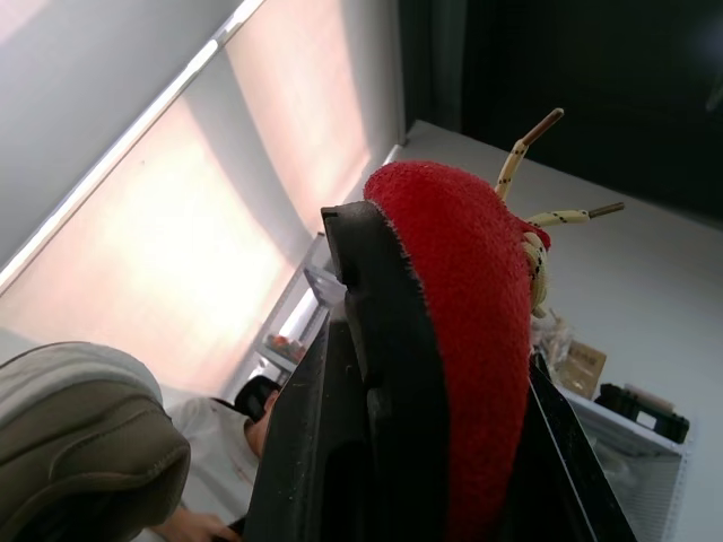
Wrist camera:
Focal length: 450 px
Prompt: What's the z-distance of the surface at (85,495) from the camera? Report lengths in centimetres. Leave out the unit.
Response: 18.4

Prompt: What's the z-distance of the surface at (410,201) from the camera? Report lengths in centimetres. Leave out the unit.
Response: 7.0

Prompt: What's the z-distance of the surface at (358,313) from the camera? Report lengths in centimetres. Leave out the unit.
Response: 6.3

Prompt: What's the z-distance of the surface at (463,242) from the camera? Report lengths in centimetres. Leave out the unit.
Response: 6.3

